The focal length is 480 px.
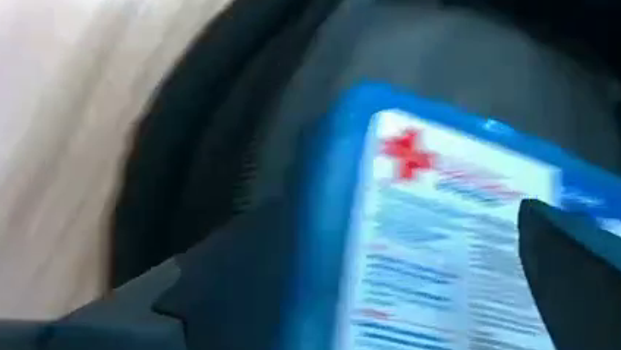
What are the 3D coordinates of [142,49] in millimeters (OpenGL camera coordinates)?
(-71, 54, -210)

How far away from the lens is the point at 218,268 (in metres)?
0.074

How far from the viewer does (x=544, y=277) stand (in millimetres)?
90

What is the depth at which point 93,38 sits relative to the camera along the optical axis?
20.1 centimetres

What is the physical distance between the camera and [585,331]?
7.7 cm

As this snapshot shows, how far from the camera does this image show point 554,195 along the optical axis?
14.0 centimetres

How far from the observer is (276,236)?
0.095 m

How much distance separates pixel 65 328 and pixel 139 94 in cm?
17.5

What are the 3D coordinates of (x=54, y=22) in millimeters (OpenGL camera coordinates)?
(-100, 60, -197)

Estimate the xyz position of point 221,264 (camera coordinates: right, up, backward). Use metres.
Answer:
(-0.013, -0.013, -0.076)

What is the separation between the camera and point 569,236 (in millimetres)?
80

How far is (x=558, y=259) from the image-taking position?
83 millimetres

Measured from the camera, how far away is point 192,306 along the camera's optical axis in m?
0.064
